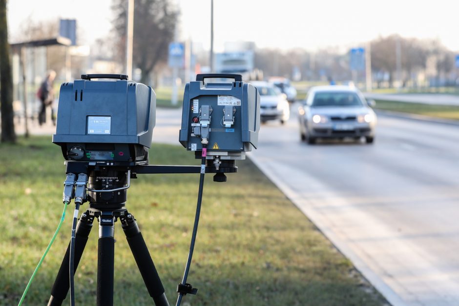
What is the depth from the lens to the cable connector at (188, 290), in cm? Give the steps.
Edges: (176, 290), (197, 289)
Physical size across the view ≈ 8.9 cm
Size in the image = √((197 - 176)² + (290 - 289)²) = 21 px
Focal length ≈ 770 px
Distance from the camera = focal length · physical size / size in the image = 770 · 8.9 / 21 = 326.3 cm
